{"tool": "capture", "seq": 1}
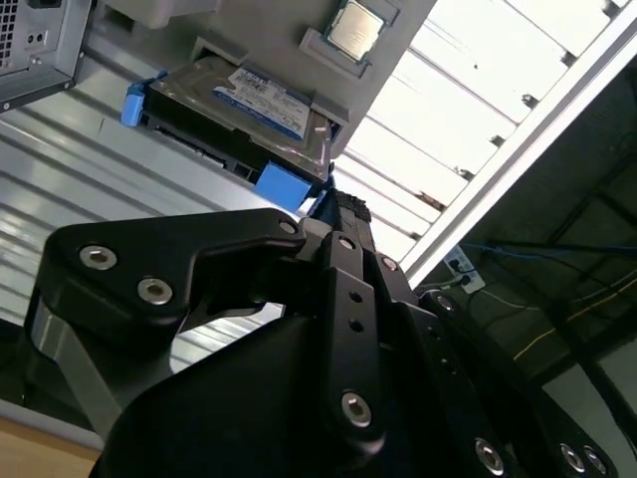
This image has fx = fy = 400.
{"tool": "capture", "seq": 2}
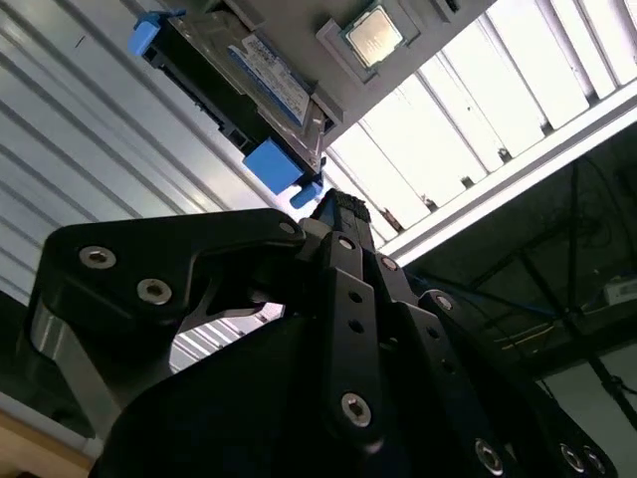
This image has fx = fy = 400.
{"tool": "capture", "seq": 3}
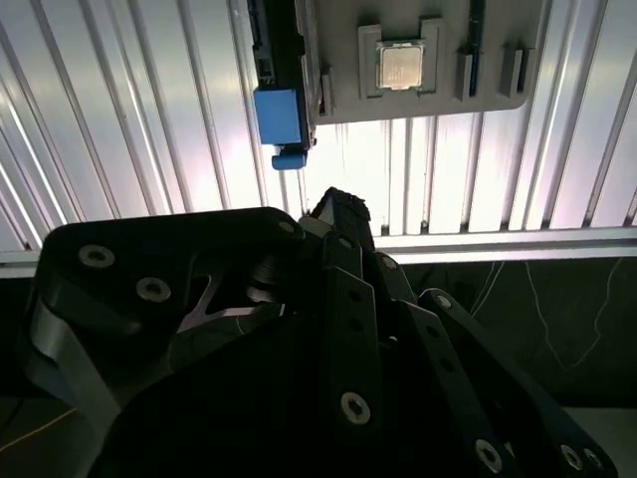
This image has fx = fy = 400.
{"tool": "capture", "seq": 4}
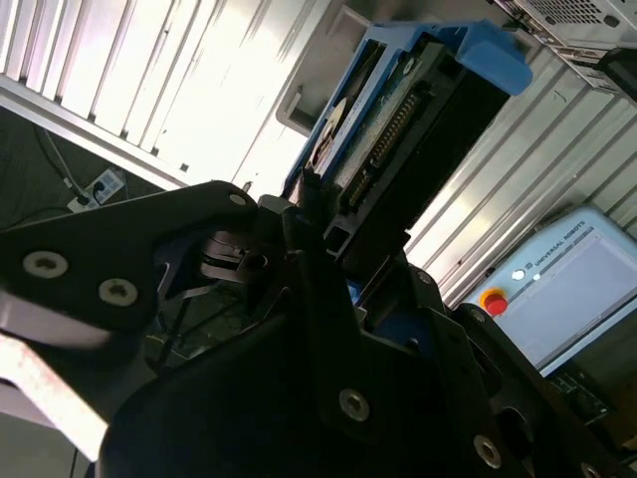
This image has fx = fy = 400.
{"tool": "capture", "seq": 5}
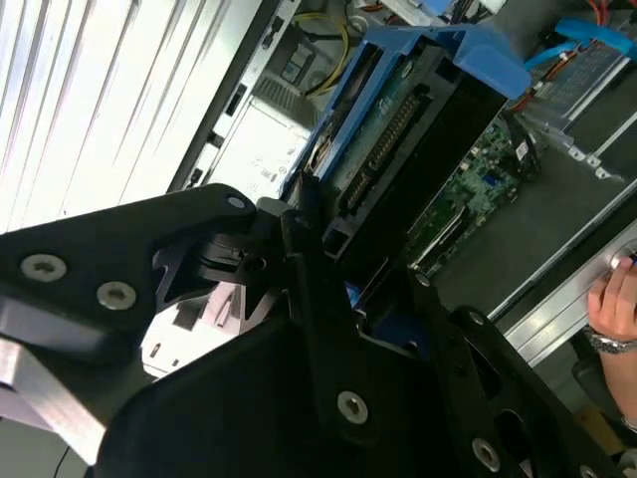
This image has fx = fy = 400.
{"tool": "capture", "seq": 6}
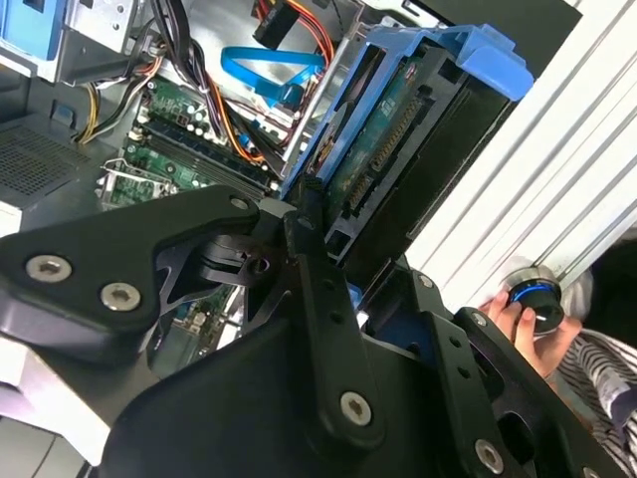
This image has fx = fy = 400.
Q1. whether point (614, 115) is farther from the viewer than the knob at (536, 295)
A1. nope

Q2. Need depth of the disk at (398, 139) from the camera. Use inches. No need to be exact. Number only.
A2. 5

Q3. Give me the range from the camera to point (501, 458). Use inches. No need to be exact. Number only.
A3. 3

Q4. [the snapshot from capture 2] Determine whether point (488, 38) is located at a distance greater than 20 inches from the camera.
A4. nope

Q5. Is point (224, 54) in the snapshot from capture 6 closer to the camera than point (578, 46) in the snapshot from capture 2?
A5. yep

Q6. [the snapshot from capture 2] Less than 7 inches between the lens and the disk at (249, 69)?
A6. nope

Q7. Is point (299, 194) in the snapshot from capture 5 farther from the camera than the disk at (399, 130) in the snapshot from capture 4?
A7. yep

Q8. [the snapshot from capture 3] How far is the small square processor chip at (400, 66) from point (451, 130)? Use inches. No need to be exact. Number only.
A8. 3

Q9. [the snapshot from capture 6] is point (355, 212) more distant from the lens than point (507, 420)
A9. yep

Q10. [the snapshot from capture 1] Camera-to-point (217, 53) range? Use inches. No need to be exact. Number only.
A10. 11

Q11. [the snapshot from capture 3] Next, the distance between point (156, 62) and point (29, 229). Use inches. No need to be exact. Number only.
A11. 10

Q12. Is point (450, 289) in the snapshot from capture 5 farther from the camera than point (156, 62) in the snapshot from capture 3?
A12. yep

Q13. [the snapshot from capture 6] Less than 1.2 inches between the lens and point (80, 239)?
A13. nope

